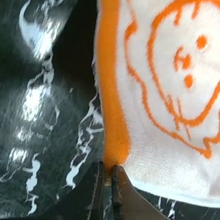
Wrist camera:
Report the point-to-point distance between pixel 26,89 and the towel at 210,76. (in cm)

15.5

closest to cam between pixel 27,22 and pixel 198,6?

pixel 27,22

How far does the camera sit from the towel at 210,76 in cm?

25.9

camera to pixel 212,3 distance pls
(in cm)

23.4

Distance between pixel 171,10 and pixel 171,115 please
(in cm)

8.6

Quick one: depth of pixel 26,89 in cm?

21.0

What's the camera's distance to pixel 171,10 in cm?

22.5

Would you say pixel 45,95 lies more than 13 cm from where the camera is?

yes

